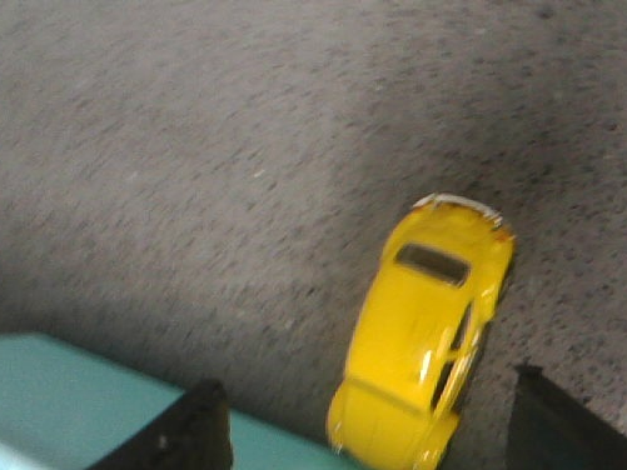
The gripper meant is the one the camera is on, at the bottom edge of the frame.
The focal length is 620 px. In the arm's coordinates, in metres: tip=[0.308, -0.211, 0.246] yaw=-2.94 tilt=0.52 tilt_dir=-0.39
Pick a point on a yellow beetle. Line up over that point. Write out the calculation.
Yellow beetle: pixel (433, 294)
Going straight down, the gripper lands at: (499, 346)
Gap right in the picture ≈ -0.015 m
Gap up in the picture ≈ 0.020 m
Picture right, in the arm's axes = (cos(yaw), sin(yaw)) = (cos(-2.94), sin(-2.94)) = (-0.980, -0.200)
Picture up, in the arm's axes = (-sin(yaw), cos(yaw)) = (0.200, -0.980)
Move = gap right × picture right + gap up × picture up = -0.015 × (-0.980, -0.200) + 0.020 × (0.200, -0.980) = (0.019, -0.017) m
New position = tip + move = (0.308, -0.211) + (0.019, -0.017) = (0.327, -0.228) m
Distance to move = √(0.019² + (-0.017)²) = 0.025 m
Lined up to begin with (within 0.02 m)? 0.025 ≥ 0.02, so no
